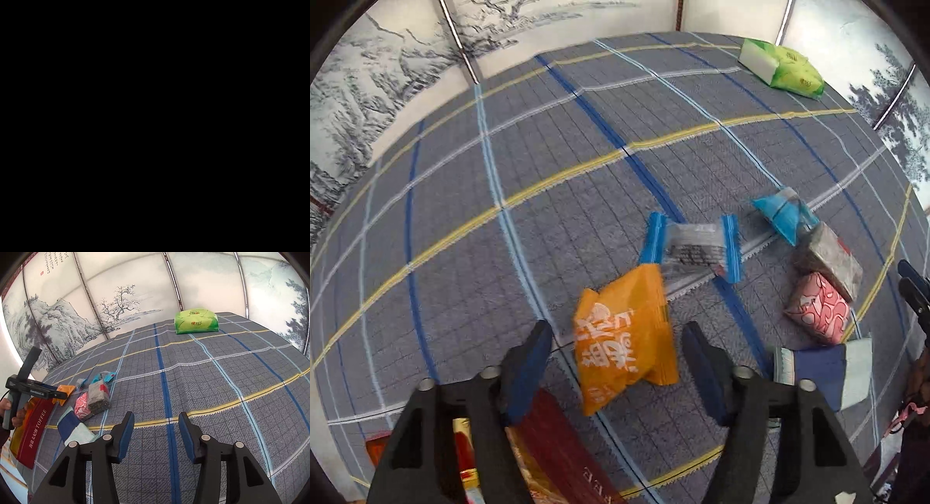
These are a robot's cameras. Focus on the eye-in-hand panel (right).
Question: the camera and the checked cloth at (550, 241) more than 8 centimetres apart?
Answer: yep

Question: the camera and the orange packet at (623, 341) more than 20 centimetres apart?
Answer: nope

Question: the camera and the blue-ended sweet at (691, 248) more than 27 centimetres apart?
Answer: nope

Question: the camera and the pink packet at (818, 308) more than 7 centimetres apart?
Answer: yep

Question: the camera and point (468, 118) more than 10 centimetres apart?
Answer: yep

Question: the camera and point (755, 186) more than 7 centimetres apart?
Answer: yep

